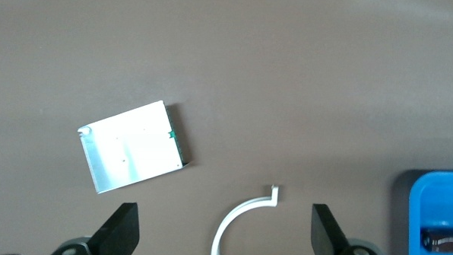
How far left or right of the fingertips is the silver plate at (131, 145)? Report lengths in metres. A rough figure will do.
Left 0.15 metres
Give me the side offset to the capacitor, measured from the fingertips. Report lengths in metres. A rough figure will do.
Right 0.29 metres
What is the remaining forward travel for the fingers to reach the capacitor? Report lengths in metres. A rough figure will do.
Around 0.21 metres
